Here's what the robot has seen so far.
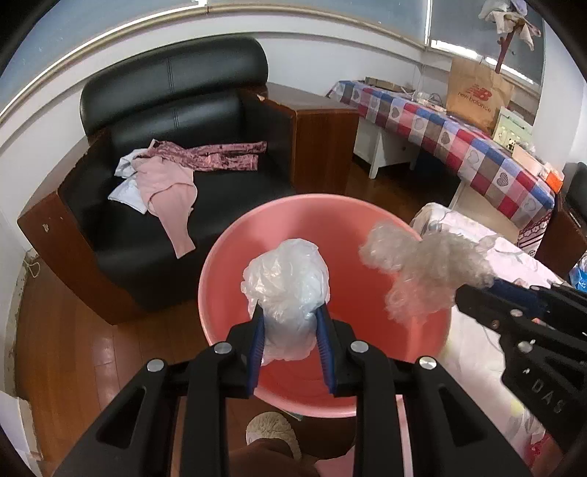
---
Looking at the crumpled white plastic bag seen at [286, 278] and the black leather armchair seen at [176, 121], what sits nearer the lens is the crumpled white plastic bag.
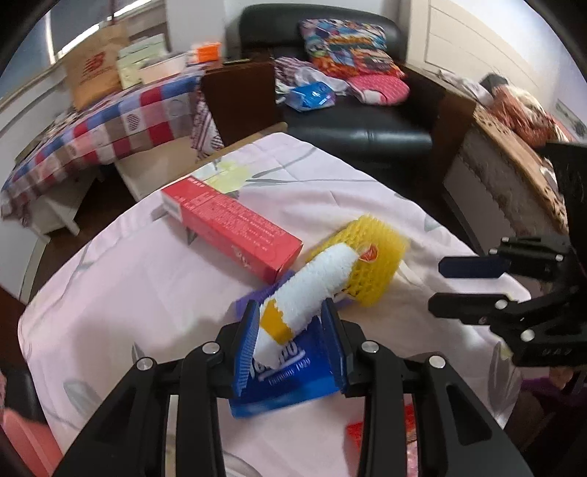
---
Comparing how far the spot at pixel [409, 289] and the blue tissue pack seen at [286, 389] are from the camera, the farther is the spot at pixel [409, 289].
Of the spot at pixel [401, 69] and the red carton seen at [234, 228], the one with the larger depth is the spot at pixel [401, 69].
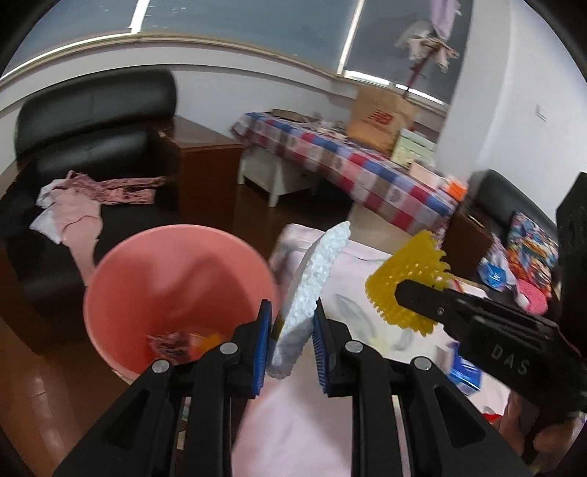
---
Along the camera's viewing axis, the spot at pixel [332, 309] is 292 mm out.
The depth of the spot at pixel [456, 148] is 980 mm.
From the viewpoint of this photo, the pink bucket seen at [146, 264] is 279 mm away.
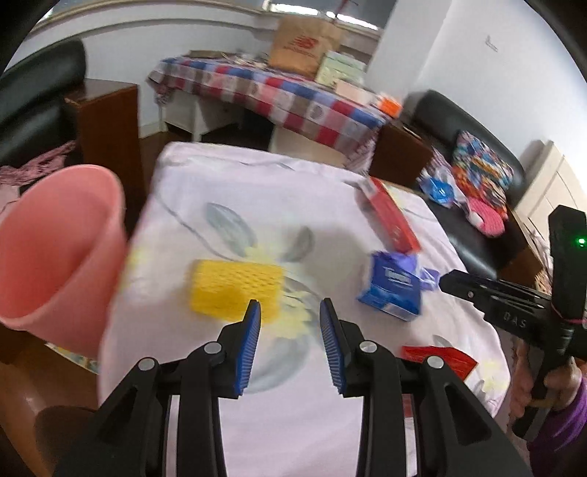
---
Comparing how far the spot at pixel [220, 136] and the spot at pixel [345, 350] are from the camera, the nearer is the spot at pixel [345, 350].
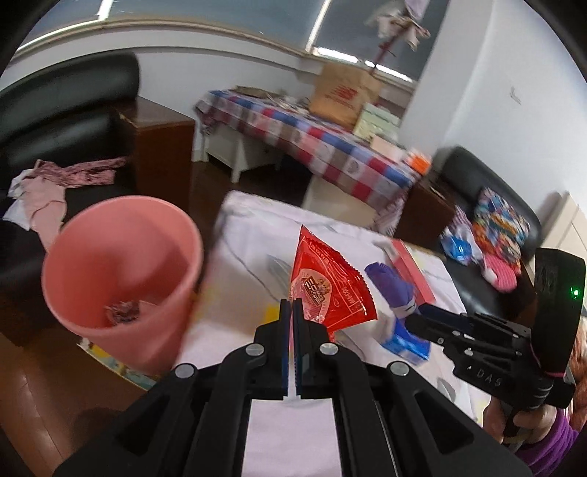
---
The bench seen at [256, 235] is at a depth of 347 mm.
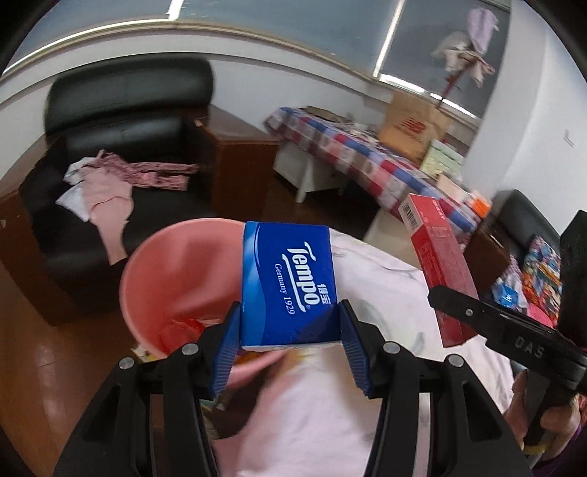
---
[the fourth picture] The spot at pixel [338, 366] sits 74 mm from the camera.
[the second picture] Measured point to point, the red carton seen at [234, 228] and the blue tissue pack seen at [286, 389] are 121 mm apart.
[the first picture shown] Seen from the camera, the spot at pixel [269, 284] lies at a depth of 107 mm.
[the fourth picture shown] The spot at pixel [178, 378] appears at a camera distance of 64 mm.
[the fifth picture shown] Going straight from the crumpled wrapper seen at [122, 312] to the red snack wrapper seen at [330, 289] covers 368 mm.
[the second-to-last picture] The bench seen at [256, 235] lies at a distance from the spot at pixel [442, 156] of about 1305 mm.
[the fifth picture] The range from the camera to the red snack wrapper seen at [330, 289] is 157 mm.
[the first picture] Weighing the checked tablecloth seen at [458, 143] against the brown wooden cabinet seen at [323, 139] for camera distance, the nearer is the brown wooden cabinet.
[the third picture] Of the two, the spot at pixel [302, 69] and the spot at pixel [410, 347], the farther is the spot at pixel [302, 69].
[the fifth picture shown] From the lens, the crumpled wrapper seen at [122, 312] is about 306 mm away.
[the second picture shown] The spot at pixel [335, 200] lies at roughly 217 mm from the camera.
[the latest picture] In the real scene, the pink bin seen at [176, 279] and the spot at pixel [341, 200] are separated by 1466 mm, point to point.
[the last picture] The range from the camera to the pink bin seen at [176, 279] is 321 mm.
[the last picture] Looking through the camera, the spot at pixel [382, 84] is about 1347 mm away.
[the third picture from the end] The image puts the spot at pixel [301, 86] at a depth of 698 mm.
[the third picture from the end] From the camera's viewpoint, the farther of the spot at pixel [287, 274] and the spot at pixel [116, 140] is the spot at pixel [116, 140].
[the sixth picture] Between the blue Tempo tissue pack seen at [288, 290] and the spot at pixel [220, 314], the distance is 330 mm.
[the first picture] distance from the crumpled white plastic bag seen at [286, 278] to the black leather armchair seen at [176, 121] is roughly 846 mm
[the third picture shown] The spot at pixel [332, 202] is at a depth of 1688 mm.
